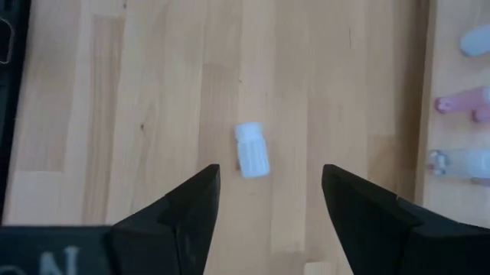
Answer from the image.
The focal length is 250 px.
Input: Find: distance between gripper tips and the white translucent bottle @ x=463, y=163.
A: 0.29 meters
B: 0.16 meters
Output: A: 0.29 meters
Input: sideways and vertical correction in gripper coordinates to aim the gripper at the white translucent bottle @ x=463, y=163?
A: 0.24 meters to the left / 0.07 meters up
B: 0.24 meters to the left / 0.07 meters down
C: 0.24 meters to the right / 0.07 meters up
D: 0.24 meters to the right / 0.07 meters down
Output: D: 0.24 meters to the right / 0.07 meters down
